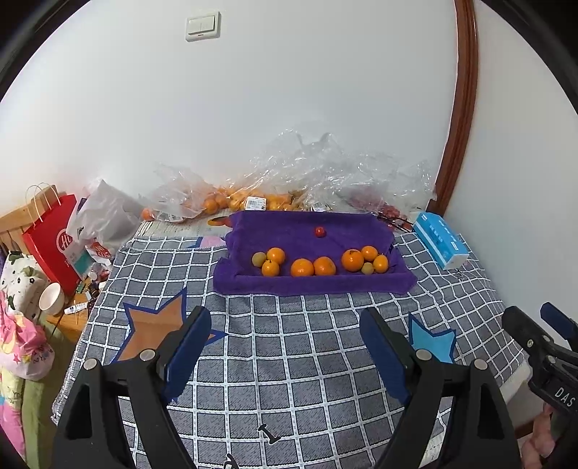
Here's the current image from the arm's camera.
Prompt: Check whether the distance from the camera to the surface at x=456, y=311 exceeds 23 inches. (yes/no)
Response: No.

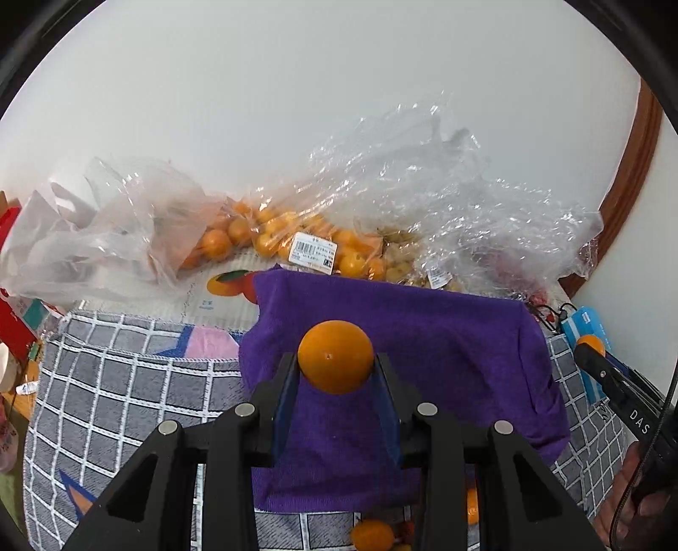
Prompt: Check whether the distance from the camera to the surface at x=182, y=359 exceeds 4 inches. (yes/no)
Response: Yes.

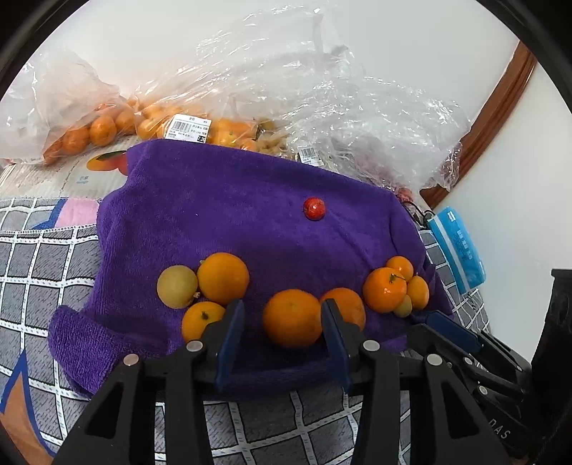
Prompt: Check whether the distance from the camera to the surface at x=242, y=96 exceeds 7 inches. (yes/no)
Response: Yes.

